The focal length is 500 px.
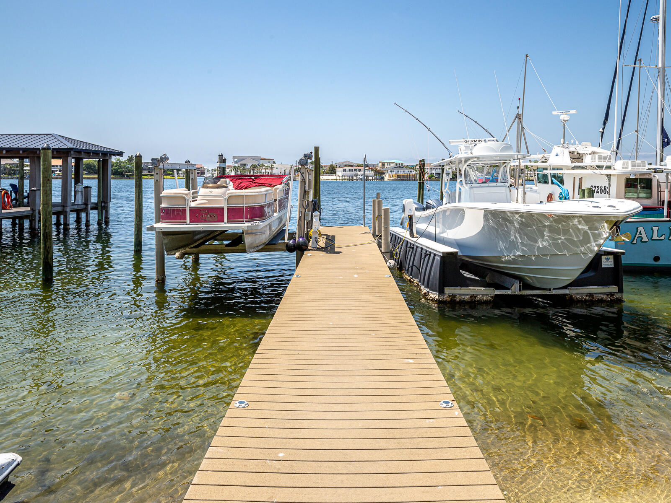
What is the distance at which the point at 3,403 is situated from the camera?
6.38m

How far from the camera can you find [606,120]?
2680cm

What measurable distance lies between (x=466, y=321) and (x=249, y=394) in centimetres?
637

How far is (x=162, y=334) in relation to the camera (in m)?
9.25

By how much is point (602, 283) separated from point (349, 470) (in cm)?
974

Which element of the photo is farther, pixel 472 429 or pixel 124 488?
pixel 472 429

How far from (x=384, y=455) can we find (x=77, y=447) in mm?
3517

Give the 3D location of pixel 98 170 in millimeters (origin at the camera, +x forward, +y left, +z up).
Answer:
(25984, 12298, 4215)

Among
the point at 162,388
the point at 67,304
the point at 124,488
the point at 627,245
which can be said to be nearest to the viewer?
the point at 124,488

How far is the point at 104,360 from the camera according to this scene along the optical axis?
792 centimetres

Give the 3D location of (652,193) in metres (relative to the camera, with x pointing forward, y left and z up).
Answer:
(16.72, -10.79, 1.96)

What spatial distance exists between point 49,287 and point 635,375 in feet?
42.7

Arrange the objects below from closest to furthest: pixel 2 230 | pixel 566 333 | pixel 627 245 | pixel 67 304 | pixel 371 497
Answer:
1. pixel 371 497
2. pixel 566 333
3. pixel 67 304
4. pixel 627 245
5. pixel 2 230

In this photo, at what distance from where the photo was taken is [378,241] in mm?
15574

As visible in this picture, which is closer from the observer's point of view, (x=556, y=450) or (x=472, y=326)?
(x=556, y=450)

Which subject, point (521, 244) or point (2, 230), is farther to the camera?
point (2, 230)

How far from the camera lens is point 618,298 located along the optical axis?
11341 mm

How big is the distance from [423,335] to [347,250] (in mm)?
4075

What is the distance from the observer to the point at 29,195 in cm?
2120

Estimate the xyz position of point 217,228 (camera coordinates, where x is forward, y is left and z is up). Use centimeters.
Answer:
(1058, 251, 49)

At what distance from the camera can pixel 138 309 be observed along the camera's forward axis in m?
11.0

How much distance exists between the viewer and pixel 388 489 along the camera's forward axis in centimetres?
348

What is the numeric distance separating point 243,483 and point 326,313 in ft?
13.8
